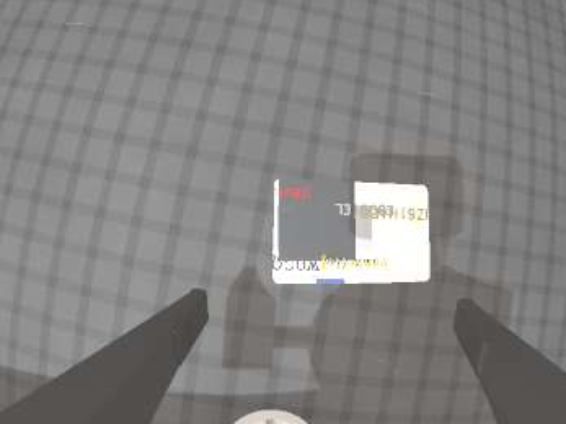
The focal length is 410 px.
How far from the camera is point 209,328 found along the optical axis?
19.8 centimetres

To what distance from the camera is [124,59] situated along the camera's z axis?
0.212 m

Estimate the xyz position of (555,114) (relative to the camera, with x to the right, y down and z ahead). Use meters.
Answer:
(0.193, -0.068, 0.237)

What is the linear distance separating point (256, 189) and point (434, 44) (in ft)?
0.485

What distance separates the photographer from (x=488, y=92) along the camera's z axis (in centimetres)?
23.2

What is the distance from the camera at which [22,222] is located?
195 millimetres

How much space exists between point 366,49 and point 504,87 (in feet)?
0.329

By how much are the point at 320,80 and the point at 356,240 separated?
0.302 feet

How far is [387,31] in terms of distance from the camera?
23.0cm

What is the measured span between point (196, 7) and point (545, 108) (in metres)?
0.244

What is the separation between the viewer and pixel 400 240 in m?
0.213

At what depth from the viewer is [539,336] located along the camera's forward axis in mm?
214

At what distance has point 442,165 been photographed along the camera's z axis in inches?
8.74

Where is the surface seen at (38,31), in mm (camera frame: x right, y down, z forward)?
(-158, -110, 209)
